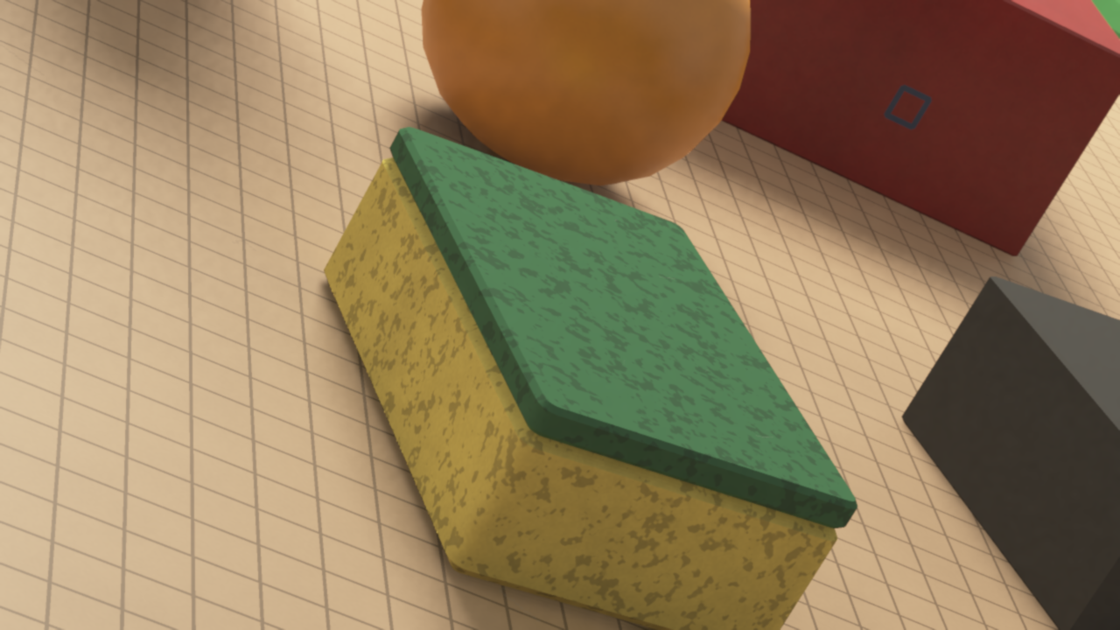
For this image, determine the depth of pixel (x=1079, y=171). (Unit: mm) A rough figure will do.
964 mm
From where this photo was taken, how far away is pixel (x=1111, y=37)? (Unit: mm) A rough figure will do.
834 mm
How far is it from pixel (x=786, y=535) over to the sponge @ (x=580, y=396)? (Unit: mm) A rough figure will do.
47 mm
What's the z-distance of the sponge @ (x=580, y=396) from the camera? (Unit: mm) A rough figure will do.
510 mm
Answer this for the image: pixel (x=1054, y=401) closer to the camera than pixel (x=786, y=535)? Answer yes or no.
no
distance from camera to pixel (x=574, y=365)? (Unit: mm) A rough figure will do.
521 mm
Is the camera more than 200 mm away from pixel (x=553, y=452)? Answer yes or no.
yes
